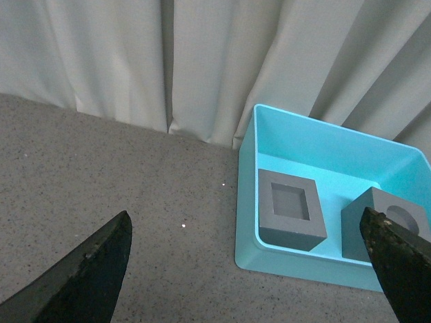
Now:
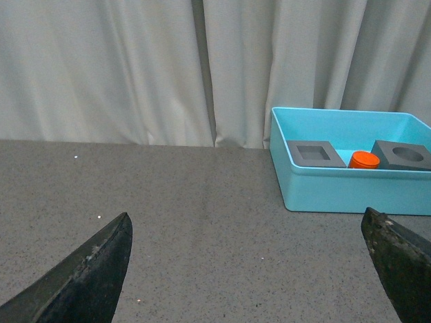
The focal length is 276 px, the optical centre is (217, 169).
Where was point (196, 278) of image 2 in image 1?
out of view
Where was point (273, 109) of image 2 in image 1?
[256, 106]
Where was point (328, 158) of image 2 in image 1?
[307, 217]
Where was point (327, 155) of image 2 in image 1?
[307, 208]
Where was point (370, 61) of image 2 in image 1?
[404, 75]
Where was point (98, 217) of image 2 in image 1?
out of view
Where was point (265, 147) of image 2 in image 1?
[234, 147]
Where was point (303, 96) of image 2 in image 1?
[302, 99]
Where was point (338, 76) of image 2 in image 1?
[356, 86]
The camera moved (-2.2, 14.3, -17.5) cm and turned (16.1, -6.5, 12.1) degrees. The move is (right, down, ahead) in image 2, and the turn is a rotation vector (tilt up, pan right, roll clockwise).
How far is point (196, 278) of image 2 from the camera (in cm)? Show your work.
In image 1: out of view, so can't triangulate
Depth ≈ 37.5 cm
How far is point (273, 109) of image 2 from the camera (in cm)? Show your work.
In image 1: (256, 106)
Lens distortion: small
Without the rotation = (256, 106) rotated by (-16.1, 6.5, -12.1) degrees = (281, 174)
Shift in y = 174 − 109 = 65 px
Pixels from centre = 174 − 169 = 5 px
Depth = (focal length × move down − pixels from centre × move ahead) ÷ shift = (276 × 14.3 − 5 × (-17.5)) ÷ 65 = (3946.8 − (-87.5)) ÷ 65 = 4034.3 ÷ 65 = 62.1 cm
